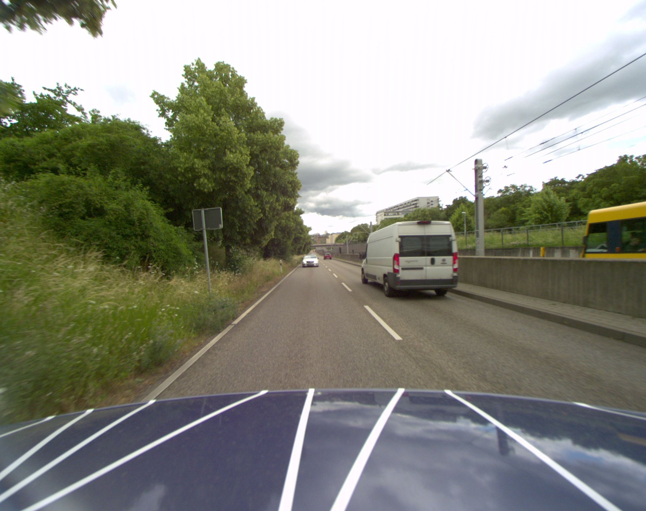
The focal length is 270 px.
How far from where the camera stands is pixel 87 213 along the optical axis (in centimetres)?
818

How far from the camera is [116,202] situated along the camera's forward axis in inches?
315

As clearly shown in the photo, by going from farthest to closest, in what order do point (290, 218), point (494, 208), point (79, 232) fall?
point (494, 208), point (290, 218), point (79, 232)

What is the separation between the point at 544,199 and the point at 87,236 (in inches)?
1377

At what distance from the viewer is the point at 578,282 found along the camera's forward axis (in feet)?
19.9

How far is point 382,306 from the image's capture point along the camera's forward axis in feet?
27.5

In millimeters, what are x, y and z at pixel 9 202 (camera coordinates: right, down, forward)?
(-7973, -1338, 6385)

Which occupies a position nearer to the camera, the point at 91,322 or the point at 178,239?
the point at 91,322

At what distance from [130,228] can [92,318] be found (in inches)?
202

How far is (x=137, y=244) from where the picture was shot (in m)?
8.00

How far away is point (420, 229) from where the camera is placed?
270 inches

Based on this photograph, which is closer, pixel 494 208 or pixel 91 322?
pixel 91 322

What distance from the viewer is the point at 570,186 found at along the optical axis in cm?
5174

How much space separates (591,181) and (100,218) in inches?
2384

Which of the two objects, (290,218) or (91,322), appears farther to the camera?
(290,218)

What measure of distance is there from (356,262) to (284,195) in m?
20.9

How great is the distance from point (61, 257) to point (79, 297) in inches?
114

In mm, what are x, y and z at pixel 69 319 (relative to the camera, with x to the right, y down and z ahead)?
(-3943, 1000, 3939)

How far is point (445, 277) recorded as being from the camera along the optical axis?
6.81 meters

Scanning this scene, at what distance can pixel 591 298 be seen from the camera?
19.2ft

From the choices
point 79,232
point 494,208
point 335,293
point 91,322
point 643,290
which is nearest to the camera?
point 91,322

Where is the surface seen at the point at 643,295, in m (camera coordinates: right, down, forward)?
(5.63, 0.70, 4.93)

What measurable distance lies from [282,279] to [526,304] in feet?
43.9
